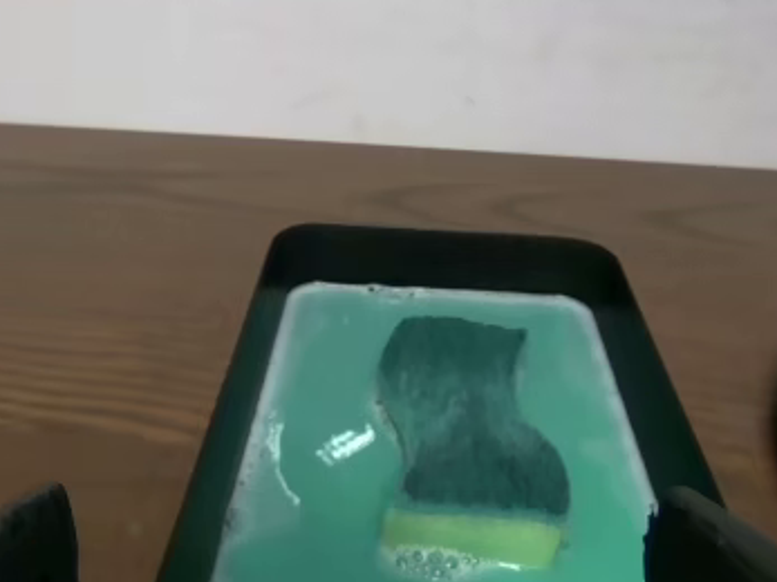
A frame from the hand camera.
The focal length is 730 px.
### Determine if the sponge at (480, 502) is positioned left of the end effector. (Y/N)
N

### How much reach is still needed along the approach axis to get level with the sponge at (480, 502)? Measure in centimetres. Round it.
I'd say 15cm.

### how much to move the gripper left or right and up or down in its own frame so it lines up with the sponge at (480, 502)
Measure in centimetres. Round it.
It's 5cm to the right and 14cm down in the gripper's frame.

